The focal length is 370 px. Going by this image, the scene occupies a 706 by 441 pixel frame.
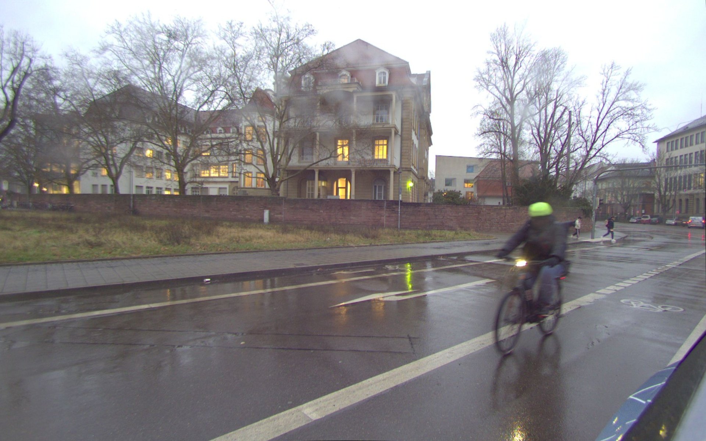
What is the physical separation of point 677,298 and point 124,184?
235ft

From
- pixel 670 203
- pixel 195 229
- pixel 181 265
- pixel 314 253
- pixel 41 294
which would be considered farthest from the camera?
pixel 670 203

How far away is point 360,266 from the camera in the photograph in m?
10.8

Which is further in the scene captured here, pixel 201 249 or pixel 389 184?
pixel 389 184

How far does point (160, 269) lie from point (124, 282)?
4.28 feet

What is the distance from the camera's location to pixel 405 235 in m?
19.7

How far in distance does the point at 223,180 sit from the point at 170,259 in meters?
68.9

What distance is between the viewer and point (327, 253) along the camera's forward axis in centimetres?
1236

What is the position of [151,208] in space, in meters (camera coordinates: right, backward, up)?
(-20.67, -38.37, 0.82)

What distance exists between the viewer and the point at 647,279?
932 cm

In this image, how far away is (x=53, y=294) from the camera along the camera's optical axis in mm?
6533

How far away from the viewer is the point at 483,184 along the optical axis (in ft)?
223

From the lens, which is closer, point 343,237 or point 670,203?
point 343,237

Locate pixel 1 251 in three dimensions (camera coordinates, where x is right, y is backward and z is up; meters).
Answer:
(-8.44, -8.88, -0.83)

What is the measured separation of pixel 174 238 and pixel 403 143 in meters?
34.0

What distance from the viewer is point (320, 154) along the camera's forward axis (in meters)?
42.5

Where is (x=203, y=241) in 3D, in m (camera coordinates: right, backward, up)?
(-5.00, -12.63, -0.85)

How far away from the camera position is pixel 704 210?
72620 mm

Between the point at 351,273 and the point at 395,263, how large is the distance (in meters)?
2.89

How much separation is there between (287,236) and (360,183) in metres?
29.5

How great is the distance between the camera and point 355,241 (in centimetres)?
1617

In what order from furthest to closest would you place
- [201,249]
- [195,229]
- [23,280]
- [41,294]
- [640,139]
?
[640,139] → [195,229] → [201,249] → [23,280] → [41,294]

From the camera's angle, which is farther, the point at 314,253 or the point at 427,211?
the point at 427,211
